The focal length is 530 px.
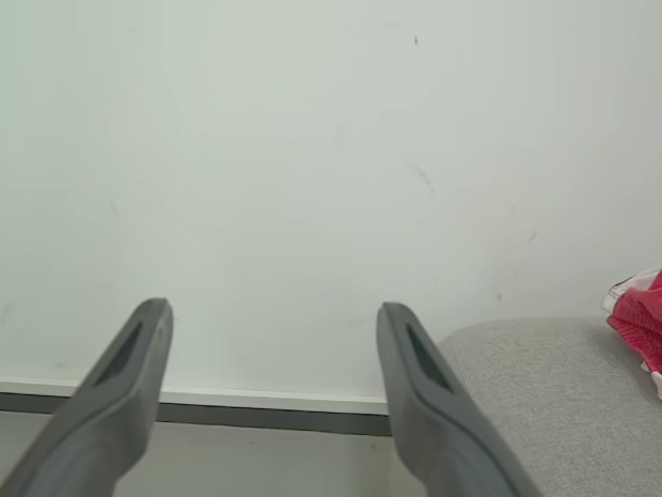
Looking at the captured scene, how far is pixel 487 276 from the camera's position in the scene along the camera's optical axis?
75.8 centimetres

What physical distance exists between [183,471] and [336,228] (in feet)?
1.42

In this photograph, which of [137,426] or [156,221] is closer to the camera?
[137,426]

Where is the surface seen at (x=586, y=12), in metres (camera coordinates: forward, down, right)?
(0.645, -0.275, 0.297)

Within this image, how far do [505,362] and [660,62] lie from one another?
1.492ft

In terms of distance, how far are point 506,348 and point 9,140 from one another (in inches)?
27.03

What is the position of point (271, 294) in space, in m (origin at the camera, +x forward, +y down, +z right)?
(0.769, 0.068, -0.090)

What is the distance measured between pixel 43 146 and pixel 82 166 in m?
0.06

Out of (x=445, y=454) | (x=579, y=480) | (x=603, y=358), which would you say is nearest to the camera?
(x=445, y=454)

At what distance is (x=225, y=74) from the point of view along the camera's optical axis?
66.8 centimetres

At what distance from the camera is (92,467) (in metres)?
0.07

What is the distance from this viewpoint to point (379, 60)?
0.66 m

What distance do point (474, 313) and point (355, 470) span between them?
0.968 feet

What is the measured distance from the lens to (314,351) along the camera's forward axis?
0.80 metres

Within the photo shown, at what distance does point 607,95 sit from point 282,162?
16.16 inches

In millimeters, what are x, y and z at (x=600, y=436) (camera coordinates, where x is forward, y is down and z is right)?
(351, 125, 178)

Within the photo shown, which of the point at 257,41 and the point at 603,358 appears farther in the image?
the point at 257,41

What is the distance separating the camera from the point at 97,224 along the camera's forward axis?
73.4 centimetres

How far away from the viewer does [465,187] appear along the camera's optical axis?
2.347 feet

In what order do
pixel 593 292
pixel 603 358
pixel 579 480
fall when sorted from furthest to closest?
1. pixel 593 292
2. pixel 603 358
3. pixel 579 480

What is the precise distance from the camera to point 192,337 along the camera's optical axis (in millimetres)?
793

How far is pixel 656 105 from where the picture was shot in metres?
0.68

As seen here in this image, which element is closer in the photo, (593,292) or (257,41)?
(257,41)
